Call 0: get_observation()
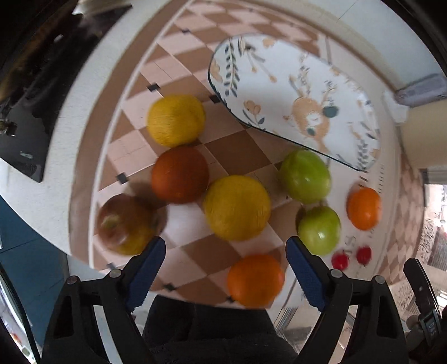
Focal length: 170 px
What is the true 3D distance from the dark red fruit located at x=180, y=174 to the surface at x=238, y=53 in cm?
17.8 cm

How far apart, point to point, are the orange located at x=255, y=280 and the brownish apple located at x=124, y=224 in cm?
13.4 cm

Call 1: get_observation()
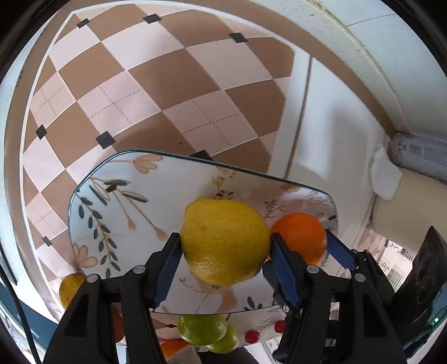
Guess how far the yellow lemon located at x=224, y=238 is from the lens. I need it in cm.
9.2 cm

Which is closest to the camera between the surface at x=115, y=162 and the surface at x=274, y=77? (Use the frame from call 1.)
The surface at x=115, y=162

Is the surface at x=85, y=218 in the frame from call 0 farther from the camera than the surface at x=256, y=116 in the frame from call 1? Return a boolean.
True

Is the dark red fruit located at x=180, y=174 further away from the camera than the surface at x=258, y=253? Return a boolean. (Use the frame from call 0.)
False

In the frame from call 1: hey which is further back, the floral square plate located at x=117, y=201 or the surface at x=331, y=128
The surface at x=331, y=128

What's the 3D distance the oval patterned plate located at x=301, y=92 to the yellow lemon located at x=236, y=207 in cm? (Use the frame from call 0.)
18.5 cm

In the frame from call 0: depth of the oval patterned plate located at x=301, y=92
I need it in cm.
19.1 cm

